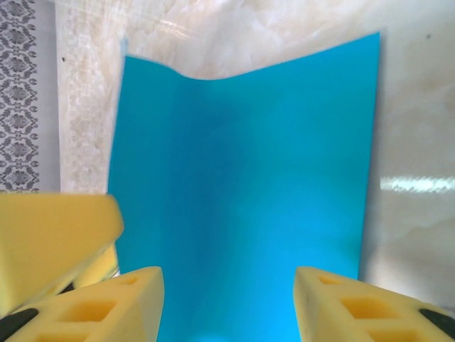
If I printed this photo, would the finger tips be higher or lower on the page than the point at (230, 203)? Lower.
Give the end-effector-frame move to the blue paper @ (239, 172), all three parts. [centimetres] 0.6cm to the right / 0.6cm up / 7.1cm forward.
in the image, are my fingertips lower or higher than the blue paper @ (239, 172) Lower.
